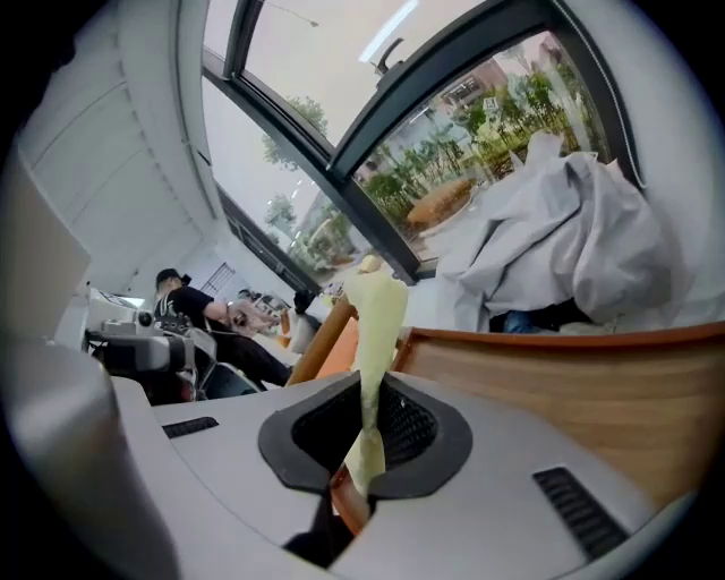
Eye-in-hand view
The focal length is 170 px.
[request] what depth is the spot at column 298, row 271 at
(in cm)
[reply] 213.5
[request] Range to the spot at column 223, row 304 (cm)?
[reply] 91.8
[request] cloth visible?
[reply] yes
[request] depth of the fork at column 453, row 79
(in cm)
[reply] not in the image
